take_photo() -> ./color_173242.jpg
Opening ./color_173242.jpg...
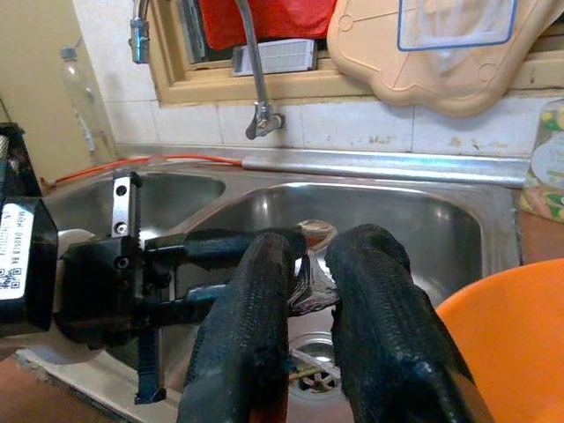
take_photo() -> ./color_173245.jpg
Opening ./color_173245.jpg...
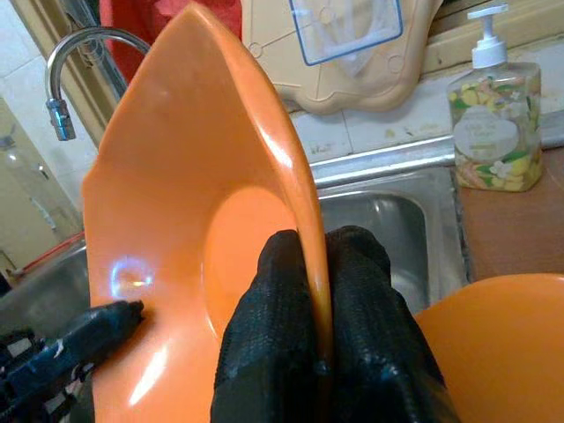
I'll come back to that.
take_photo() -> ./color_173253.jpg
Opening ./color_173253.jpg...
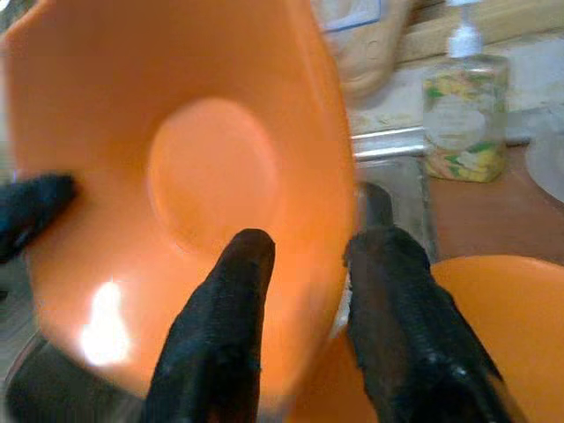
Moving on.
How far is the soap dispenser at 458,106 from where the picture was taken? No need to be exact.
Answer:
About 354 millimetres from the camera.
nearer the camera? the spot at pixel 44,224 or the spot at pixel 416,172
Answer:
Going with the spot at pixel 44,224.
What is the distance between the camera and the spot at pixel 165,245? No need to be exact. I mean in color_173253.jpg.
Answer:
Depth: 224 millimetres.
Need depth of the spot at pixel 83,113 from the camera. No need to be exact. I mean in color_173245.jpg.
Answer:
It's 704 millimetres away.
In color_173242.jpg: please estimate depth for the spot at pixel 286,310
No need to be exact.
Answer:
Approximately 72 millimetres.
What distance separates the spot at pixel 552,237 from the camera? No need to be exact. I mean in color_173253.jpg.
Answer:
It's about 284 millimetres away.
